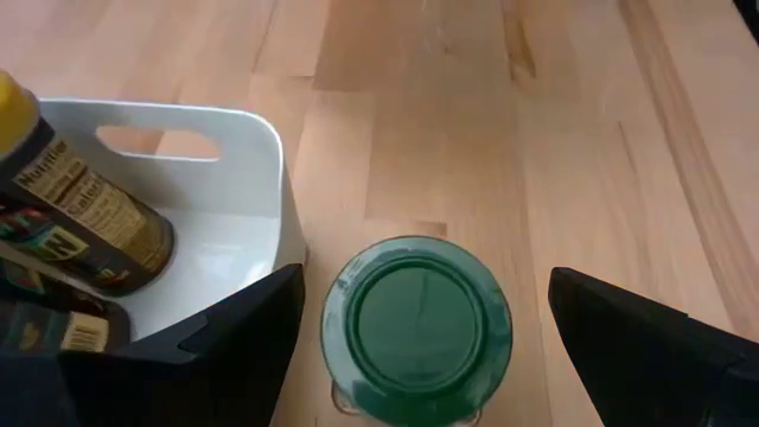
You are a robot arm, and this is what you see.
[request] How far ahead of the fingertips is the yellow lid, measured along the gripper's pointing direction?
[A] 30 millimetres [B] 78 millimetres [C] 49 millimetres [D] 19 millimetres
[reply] [A] 30 millimetres
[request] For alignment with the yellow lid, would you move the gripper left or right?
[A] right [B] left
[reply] [B] left
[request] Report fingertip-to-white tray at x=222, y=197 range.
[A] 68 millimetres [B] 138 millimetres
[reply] [B] 138 millimetres
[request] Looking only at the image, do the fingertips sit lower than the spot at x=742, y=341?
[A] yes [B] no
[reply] [B] no
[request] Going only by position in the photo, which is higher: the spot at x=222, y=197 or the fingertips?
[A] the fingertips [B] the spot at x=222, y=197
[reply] [B] the spot at x=222, y=197
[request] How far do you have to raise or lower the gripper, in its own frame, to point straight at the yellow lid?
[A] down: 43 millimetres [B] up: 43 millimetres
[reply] [B] up: 43 millimetres
